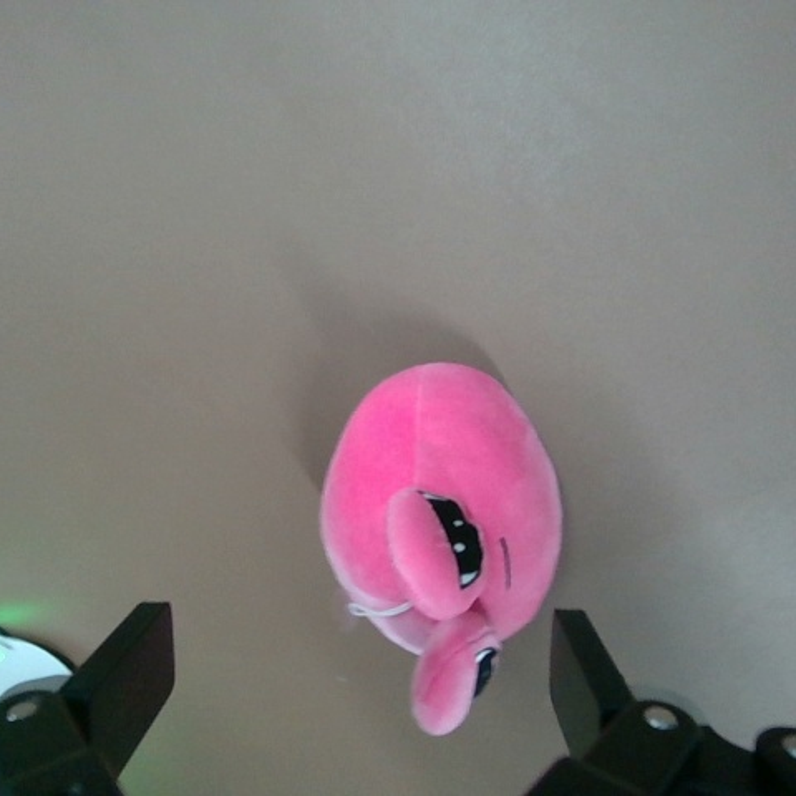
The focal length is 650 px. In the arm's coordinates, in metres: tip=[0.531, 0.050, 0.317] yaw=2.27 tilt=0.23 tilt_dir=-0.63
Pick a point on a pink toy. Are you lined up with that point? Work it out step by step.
Pink toy: at (440, 504)
Spot straight below the gripper: (460, 472)
Offset right in the image ~ -0.006 m
Offset up in the image ~ -0.009 m
Image right, in the arm's axes = (cos(yaw), sin(yaw)) = (cos(2.27), sin(2.27)) = (-0.644, 0.765)
Image up, in the arm's axes = (-sin(yaw), cos(yaw)) = (-0.765, -0.644)
Move = offset right * image right + offset up * image up = -0.006 * (-0.644, 0.765) + (-0.009) * (-0.765, -0.644) = (0.011, 0.001) m
Target = tip + move = (0.531, 0.050) + (0.011, 0.001) = (0.542, 0.051) m
Distance to move = sqrt(0.011**2 + 0.001**2) = 0.011 m
Lined up (within 0.02 m)? 0.011 < 0.02, so yes
